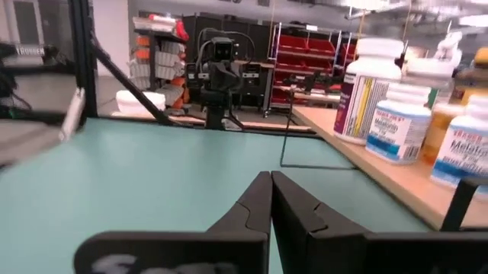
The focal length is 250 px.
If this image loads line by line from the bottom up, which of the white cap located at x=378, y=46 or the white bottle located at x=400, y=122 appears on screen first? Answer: the white bottle
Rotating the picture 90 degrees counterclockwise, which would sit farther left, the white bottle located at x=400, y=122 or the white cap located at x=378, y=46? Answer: the white cap
